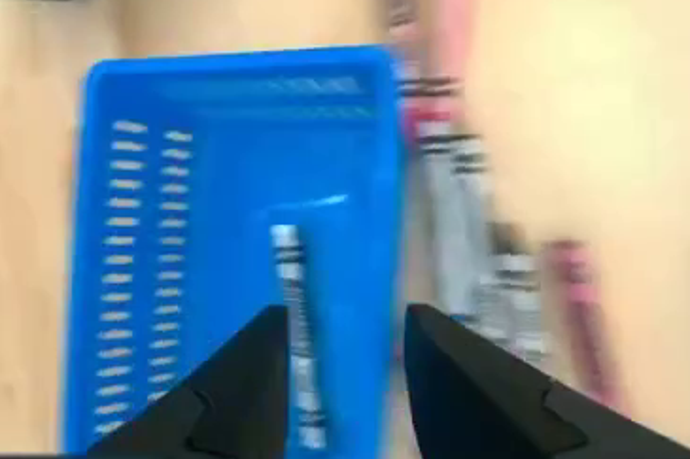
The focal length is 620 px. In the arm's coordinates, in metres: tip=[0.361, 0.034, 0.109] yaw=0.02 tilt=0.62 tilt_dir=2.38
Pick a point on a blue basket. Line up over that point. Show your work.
Blue basket: pixel (242, 142)
Spot straight below the gripper: (469, 297)
Error right in the picture ≈ -0.089 m
Error up in the picture ≈ 0.059 m
Picture right, in the arm's axes = (cos(yaw), sin(yaw)) = (cos(0.02), sin(0.02)) = (1.000, 0.020)
Picture up, in the arm's axes = (-sin(yaw), cos(yaw)) = (-0.020, 1.000)
Move = error right × picture right + error up × picture up = -0.089 × (1.000, 0.020) + 0.059 × (-0.020, 1.000) = (-0.090, 0.057) m
Goal = tip + move = (0.361, 0.034) + (-0.090, 0.057) = (0.271, 0.091) m
Distance to move = √((-0.090)² + 0.057²) = 0.107 m
Already lined up (within 0.02 m)? 0.107 ≥ 0.02, so no
